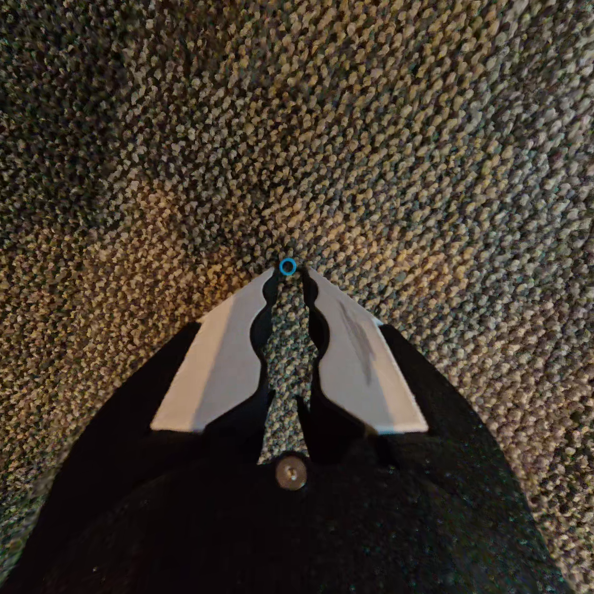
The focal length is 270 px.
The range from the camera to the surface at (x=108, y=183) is 15.7 cm.
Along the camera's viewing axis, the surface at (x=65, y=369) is 17.2 cm out.
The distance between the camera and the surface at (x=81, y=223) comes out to 16.2 cm.
